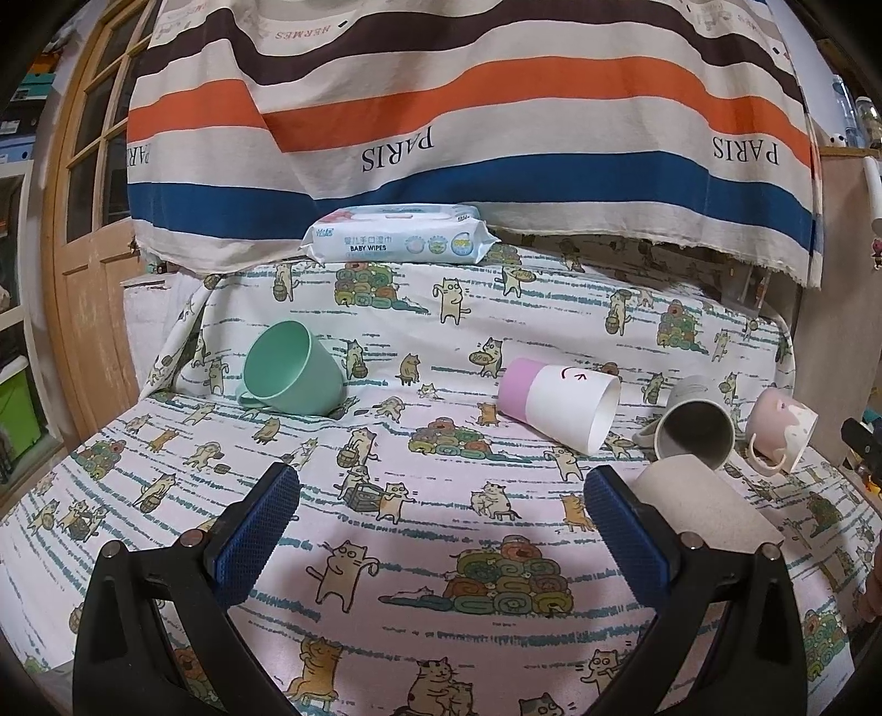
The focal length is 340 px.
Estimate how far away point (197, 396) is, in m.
0.36
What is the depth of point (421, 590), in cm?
16.4
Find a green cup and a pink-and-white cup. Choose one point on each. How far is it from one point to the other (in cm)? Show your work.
Green cup: at (307, 391), depth ≈ 31.7 cm
Pink-and-white cup: at (571, 403), depth ≈ 27.8 cm
Difference in the image plane ≈ 24.4 cm
Depth difference = 31.7 − 27.8 = 3.9 cm
Total distance = √(difference in the image plane² + depth difference²) = √(24.4² + 3.9²) = 24.7 cm
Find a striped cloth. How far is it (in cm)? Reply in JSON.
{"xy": [656, 120], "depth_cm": 25.1}
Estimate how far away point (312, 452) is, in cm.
27.5
